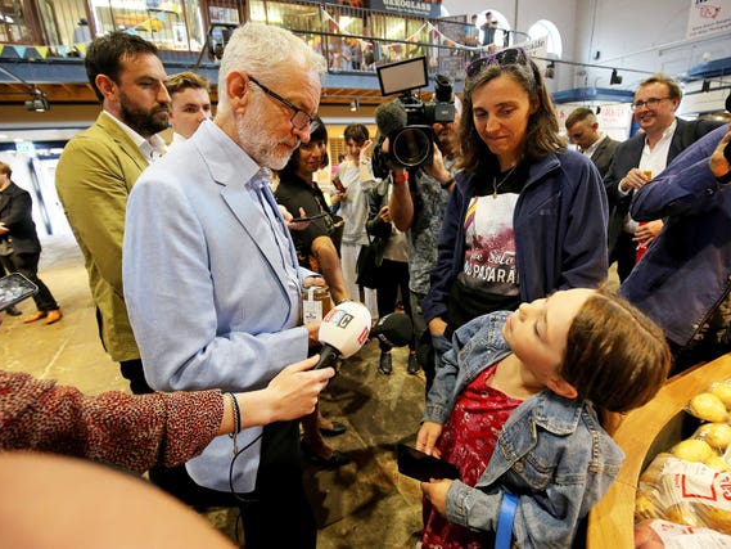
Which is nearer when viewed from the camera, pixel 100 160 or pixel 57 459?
pixel 57 459

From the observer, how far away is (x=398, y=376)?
303 cm

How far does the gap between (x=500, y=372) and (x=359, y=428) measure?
5.27ft

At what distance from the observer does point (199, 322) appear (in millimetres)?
848

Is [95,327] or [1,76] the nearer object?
[95,327]

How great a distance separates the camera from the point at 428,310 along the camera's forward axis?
162 cm

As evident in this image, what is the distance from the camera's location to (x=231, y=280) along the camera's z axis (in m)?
0.93

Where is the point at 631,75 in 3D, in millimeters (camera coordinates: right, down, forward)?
(9966, -7465, 14000)

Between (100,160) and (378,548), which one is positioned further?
(378,548)

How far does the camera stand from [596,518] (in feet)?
2.87

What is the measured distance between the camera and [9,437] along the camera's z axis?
52cm

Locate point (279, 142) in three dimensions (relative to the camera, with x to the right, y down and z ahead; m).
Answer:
(-0.24, -0.37, 1.03)

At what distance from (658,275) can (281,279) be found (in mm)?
1397

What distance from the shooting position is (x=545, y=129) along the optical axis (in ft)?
4.36

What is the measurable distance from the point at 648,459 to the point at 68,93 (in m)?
11.1

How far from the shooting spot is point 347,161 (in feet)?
12.6

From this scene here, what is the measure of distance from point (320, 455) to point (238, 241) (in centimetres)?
166

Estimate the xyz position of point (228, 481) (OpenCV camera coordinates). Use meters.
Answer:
(-0.39, 0.59, 1.05)

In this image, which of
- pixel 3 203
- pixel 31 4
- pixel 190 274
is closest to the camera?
pixel 190 274

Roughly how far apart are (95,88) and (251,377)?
1682 mm

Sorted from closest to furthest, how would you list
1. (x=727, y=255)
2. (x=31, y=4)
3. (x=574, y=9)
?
(x=727, y=255)
(x=31, y=4)
(x=574, y=9)

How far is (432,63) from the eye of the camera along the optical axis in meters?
11.2

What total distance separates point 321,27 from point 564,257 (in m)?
11.6
